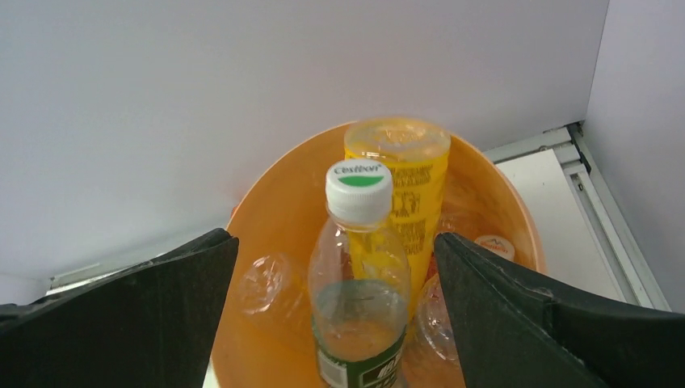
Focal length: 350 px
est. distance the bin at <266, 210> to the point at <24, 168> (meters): 0.43
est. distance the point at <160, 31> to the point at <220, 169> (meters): 0.22
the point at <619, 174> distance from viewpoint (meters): 0.39
